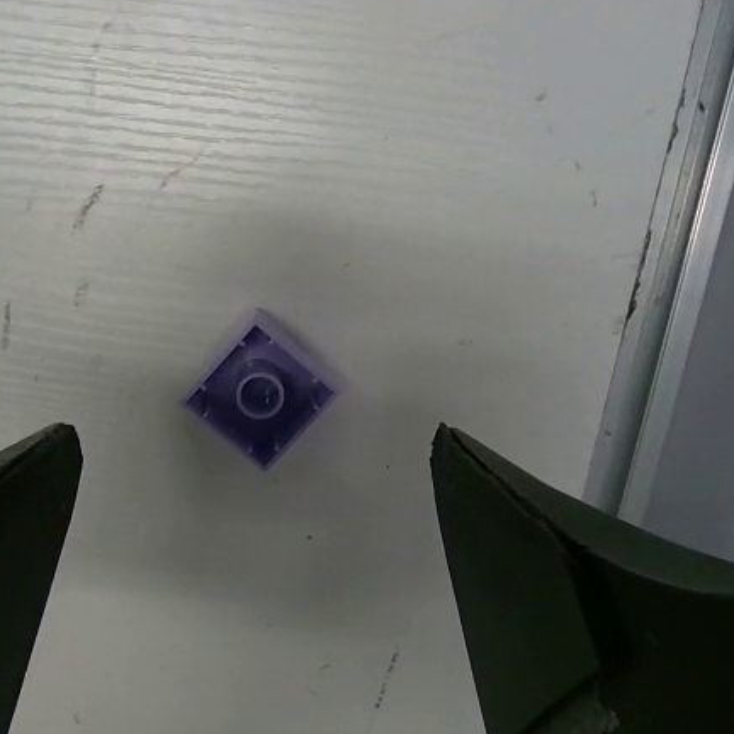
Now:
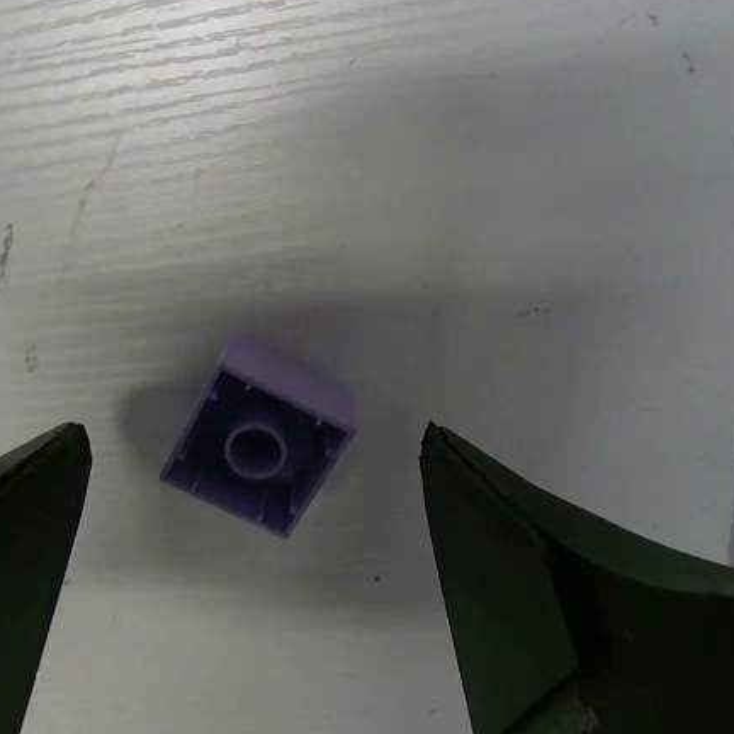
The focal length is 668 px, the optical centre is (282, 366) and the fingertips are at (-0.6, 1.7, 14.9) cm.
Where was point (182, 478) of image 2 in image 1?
[198, 406]
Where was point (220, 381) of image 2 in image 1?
[250, 334]
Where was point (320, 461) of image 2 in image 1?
[305, 412]
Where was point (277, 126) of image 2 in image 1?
[323, 167]
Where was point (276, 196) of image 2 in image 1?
[309, 214]
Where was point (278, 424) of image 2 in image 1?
[281, 377]
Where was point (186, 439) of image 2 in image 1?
[210, 375]
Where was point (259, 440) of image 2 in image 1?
[264, 387]
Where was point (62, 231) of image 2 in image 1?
[140, 201]
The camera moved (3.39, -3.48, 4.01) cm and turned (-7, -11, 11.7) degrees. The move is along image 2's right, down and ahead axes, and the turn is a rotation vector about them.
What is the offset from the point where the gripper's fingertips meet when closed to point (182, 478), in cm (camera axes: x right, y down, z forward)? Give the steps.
In image 1: (198, 406)
Lens distortion: small
Corrected for the turn = (198, 406) rotated by (7, 11, -11.7) degrees = (328, 328)
Shift in y = 328 - 478 = -150 px
Pixels from centre = 328 - 366 = -38 px
Depth = (focal length * move down - pixels from centre * move ahead) / shift = (668 * (-3.48) - (-38) * 4.01) / (-150) = (-2324.64 - (-152.38)) / (-150) = -2172.26 / (-150) = 14.5 cm
Right of the camera = (x - centre x) * depth / focal length = (182 - 282) * 14.5 / 668 = -2.2 cm
Down from the camera = (y - centre y) * depth / focal length = (478 - 366) * 14.5 / 668 = 2.4 cm
Offset = (right, down, depth) - fingertips = (-2.2, 2.4, 14.5) - (-0.6, 1.7, 14.9) = (-1.6, 0.7, -0.4) cm
Between the fingers? yes
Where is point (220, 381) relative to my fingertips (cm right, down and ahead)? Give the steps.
In image 1: (250, 334)
Lens distortion: small
Corrected for the turn = (250, 334) rotated by (7, 11, -11.7) degrees = (364, 245)
Shift in x = 364 - 220 = 144 px
Pixels from centre = 364 - 282 = 82 px
Depth = (focal length * move right - pixels from centre * move ahead) / shift = (668 * 3.39 - 82 * 4.01) / 144 = (2264.52 - 328.82) / 144 = 1935.7 / 144 = 13.4 cm
Right of the camera = (x - centre x) * depth / focal length = (220 - 282) * 13.4 / 668 = -1.2 cm
Down from the camera = (y - centre y) * depth / focal length = (381 - 366) * 13.4 / 668 = 0.3 cm
Offset = (right, down, depth) - fingertips = (-1.2, 0.3, 13.4) - (-0.6, 1.7, 14.9) = (-0.6, -1.4, -1.5) cm
Between the fingers? no
